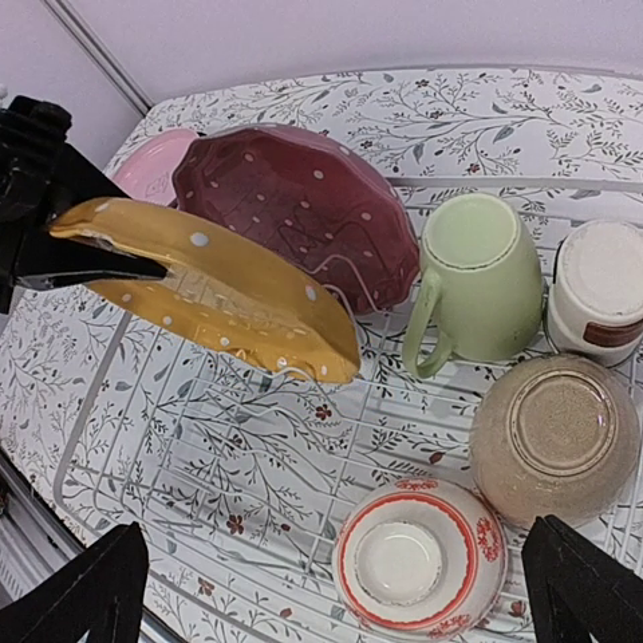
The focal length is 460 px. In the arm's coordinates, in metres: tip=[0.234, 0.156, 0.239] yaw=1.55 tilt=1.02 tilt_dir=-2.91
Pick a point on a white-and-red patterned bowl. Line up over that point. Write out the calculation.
White-and-red patterned bowl: at (421, 561)
Where the gripper would land: (445, 551)
Offset right in the image ≈ -0.013 m
Offset up in the image ≈ -0.004 m
Image right, in the arm's axes = (cos(yaw), sin(yaw)) = (cos(1.55), sin(1.55)) = (0.021, 1.000)
Image up, in the arm's axes = (-sin(yaw), cos(yaw)) = (-1.000, 0.021)
Move = offset right × image right + offset up × image up = -0.013 × (0.021, 1.000) + (-0.004) × (-1.000, 0.021) = (0.004, -0.013) m
Goal = tip + move = (0.234, 0.156) + (0.004, -0.013) = (0.238, 0.143) m
Length of the move = √(0.004² + (-0.013)²) = 0.014 m
Lined up before moving (within 0.02 m)? 0.014 < 0.02, so yes
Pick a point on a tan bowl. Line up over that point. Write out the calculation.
Tan bowl: at (555, 448)
Where the gripper would land: (445, 551)
Offset right in the image ≈ 0.064 m
Offset up in the image ≈ 0.044 m
Image right, in the arm's axes = (cos(yaw), sin(yaw)) = (cos(1.55), sin(1.55)) = (0.021, 1.000)
Image up, in the arm's axes = (-sin(yaw), cos(yaw)) = (-1.000, 0.021)
Move = offset right × image right + offset up × image up = 0.064 × (0.021, 1.000) + 0.044 × (-1.000, 0.021) = (-0.043, 0.065) m
Goal = tip + move = (0.234, 0.156) + (-0.043, 0.065) = (0.191, 0.221) m
Length of the move = √((-0.043)² + 0.065²) = 0.078 m
Lined up before moving (within 0.02 m)? 0.078 ≥ 0.02, so no
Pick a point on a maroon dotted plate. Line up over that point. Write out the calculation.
Maroon dotted plate: at (283, 186)
Where the gripper would land: (445, 551)
Offset right in the image ≈ -0.068 m
Offset up in the image ≈ 0.230 m
Image right, in the arm's axes = (cos(yaw), sin(yaw)) = (cos(1.55), sin(1.55)) = (0.021, 1.000)
Image up, in the arm's axes = (-sin(yaw), cos(yaw)) = (-1.000, 0.021)
Move = offset right × image right + offset up × image up = -0.068 × (0.021, 1.000) + 0.230 × (-1.000, 0.021) = (-0.231, -0.063) m
Goal = tip + move = (0.234, 0.156) + (-0.231, -0.063) = (0.003, 0.093) m
Length of the move = √((-0.231)² + (-0.063)²) = 0.239 m
Lined up before moving (within 0.02 m)? 0.239 ≥ 0.02, so no
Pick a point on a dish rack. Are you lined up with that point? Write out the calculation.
Dish rack: at (241, 465)
Where the gripper would land: (445, 551)
Offset right in the image ≈ -0.182 m
Offset up in the image ≈ 0.082 m
Image right, in the arm's axes = (cos(yaw), sin(yaw)) = (cos(1.55), sin(1.55)) = (0.021, 1.000)
Image up, in the arm's axes = (-sin(yaw), cos(yaw)) = (-1.000, 0.021)
Move = offset right × image right + offset up × image up = -0.182 × (0.021, 1.000) + 0.082 × (-1.000, 0.021) = (-0.086, -0.180) m
Goal = tip + move = (0.234, 0.156) + (-0.086, -0.180) = (0.148, -0.024) m
Length of the move = √((-0.086)² + (-0.180)²) = 0.199 m
Lined up (within 0.02 m)? 0.199 ≥ 0.02, so no
